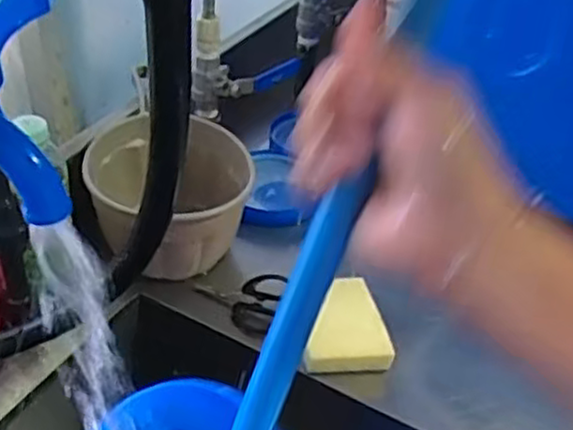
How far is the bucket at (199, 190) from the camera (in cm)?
74.9
